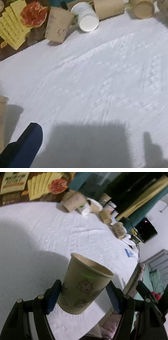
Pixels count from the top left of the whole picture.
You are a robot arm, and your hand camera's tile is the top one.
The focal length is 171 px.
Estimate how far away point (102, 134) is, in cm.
19.8
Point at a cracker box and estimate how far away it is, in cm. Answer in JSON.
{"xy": [3, 16], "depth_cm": 44.3}
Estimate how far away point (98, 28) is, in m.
0.45
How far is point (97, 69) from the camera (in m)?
0.30
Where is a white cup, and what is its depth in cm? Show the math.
Pixel: (88, 17)
Endpoints: (77, 21), (95, 12)
Apparent span = sqrt((95 - 77)**2 + (21 - 12)**2) = 20 px
True span ~ 5.3 cm
Depth = focal length * true span / apparent span = 171 * 5.3 / 20 = 45.3 cm
